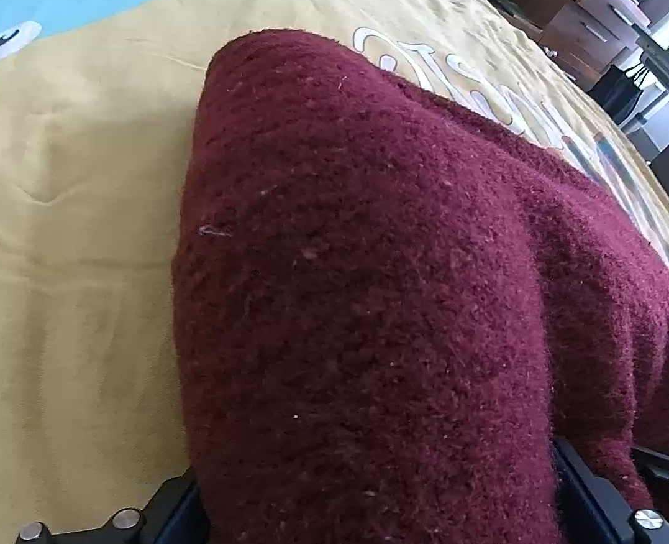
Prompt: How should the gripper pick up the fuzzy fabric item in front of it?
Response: Pinch a fold of the soft fabric firmly and lift it slowly so it doesn't slip or snag.

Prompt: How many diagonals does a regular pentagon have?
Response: A regular pentagon has five diagonals.

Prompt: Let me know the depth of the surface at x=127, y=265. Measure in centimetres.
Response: Estimated at 11.6 cm.

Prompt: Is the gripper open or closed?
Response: It looks open

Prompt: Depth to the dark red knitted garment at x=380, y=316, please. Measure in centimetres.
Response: 6.9 cm from the camera.

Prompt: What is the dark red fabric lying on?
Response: A yellowish printed sheet

